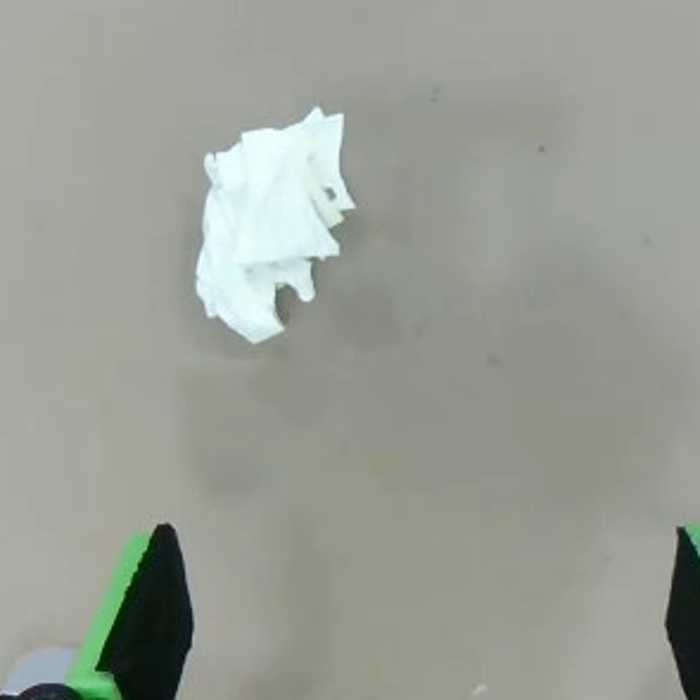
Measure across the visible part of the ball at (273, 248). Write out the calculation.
Real size ≈ 6.4 cm
Opposite edges: (266, 339), (284, 126)
Size in pixels = √((284 − 266)² + (339 − 126)²) = 214 px
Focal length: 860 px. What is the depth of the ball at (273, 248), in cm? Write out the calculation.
Distance from the camera = focal length × real size ÷ size in pixels = 860 × 6.4 ÷ 214 = 25.7 cm
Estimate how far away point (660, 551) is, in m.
0.280
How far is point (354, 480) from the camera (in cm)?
27.6
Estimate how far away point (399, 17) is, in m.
0.267
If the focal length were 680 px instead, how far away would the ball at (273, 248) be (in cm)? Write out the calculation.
Distance from the camera = focal length × real size ÷ size in pixels = 680 × 6.4 ÷ 214 = 20.3 cm
